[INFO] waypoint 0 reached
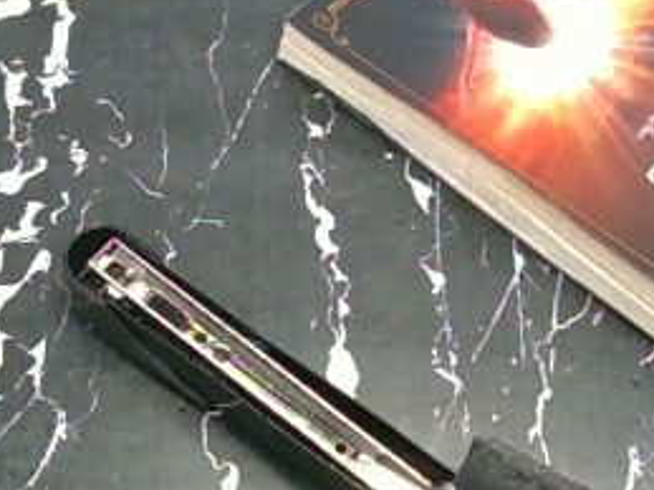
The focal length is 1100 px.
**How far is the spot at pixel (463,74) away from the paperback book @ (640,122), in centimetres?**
6.6

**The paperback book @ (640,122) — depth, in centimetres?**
42.2

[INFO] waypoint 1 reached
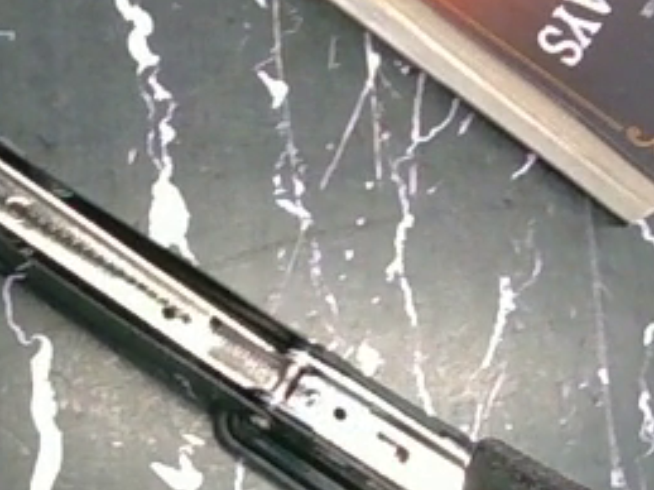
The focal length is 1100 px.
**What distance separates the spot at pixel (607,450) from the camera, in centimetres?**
32.3

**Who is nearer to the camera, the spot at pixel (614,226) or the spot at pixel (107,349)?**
spot at pixel (107,349)

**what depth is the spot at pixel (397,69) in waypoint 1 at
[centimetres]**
33.5

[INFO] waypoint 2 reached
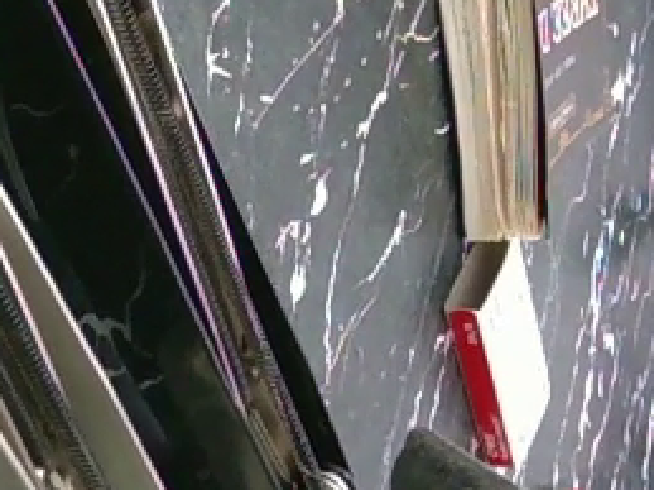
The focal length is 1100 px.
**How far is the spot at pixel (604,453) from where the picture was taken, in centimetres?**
49.9

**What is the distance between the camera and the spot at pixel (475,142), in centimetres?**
32.5

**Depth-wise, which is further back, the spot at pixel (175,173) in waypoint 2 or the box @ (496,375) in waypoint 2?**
box @ (496,375) in waypoint 2

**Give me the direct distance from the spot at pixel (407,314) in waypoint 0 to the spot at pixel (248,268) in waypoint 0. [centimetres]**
5.7

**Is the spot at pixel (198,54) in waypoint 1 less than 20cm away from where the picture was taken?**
No

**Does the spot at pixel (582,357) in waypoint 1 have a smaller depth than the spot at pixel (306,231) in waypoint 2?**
No

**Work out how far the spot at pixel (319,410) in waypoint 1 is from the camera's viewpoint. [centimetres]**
27.9

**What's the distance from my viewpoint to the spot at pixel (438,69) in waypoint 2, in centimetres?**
31.9

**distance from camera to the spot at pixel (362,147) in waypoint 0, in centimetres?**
41.3

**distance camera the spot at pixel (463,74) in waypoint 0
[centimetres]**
41.5

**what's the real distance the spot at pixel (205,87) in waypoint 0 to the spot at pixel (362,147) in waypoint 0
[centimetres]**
6.3

